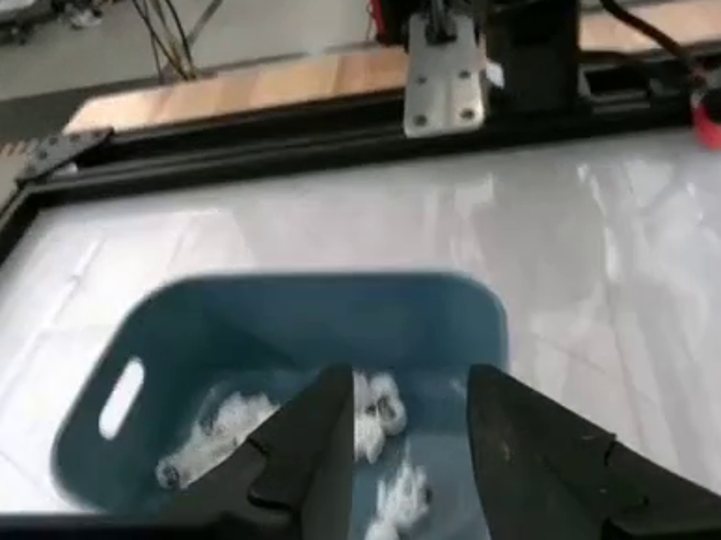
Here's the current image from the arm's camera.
In the left-right direction, the blue-grey bin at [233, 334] is displaced from the claw by 6.5 centimeters left.
Depth-wise, along the approach, the blue-grey bin lies in front of the fingers by 14.4 centimeters.
